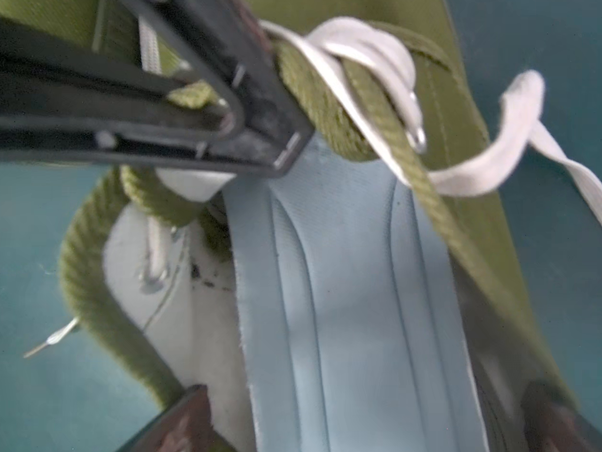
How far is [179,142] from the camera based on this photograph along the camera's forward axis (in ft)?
0.218

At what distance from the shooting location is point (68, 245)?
0.076 meters

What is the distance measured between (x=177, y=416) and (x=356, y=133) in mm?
80

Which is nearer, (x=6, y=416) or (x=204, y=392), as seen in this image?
(x=204, y=392)

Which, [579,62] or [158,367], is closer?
[158,367]

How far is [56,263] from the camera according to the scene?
7.64 inches

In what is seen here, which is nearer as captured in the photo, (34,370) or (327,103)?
(327,103)

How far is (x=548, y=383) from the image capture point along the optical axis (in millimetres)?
74

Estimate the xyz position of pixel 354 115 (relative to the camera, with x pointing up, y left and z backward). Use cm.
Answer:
(2.1, -1.1, -6.4)

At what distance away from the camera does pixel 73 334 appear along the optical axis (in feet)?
0.640

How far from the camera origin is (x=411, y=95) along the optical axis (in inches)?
2.60

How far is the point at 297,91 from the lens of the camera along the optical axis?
0.209 ft

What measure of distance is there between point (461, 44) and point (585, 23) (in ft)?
0.182

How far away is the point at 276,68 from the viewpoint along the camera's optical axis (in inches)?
2.51

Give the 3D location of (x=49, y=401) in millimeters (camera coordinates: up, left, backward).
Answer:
(-88, 133, -202)

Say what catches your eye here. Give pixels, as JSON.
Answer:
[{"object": "insole", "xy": [366, 289]}]

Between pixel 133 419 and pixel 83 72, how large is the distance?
0.187 m
